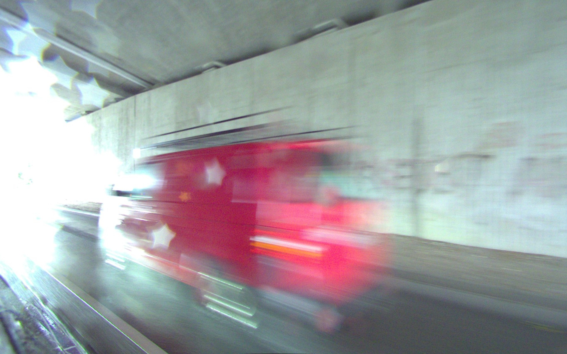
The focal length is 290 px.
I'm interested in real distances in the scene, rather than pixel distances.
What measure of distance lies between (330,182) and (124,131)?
17.7m

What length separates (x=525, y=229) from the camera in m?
5.32

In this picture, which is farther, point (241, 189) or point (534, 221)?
point (534, 221)

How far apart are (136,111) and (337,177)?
16372mm

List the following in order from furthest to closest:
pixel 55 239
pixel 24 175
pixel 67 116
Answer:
pixel 24 175, pixel 67 116, pixel 55 239

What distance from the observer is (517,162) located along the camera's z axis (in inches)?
210

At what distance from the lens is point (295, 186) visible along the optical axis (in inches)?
96.6

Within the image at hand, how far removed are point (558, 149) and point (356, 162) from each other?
506 centimetres

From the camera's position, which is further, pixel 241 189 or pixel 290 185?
pixel 241 189

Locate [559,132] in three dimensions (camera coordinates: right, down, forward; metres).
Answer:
(4.78, -0.73, 5.02)

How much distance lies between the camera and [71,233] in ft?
27.9

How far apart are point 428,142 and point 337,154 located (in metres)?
4.99

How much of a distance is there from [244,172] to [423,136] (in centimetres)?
505

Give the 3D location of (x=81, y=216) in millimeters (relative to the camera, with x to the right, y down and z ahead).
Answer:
(-8778, 1761, 13065)

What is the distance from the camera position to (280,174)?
2613mm

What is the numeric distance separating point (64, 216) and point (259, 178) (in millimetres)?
14355

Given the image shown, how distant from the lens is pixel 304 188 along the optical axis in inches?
93.7

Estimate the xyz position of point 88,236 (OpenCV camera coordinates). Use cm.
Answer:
(-522, 160, 804)

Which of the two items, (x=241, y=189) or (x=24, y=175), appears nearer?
(x=241, y=189)

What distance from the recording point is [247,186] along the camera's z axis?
9.37 feet

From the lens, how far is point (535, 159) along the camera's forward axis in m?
5.24

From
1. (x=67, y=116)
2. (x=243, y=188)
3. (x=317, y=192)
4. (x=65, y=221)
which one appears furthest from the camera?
(x=67, y=116)

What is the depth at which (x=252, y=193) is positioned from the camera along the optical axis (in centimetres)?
279
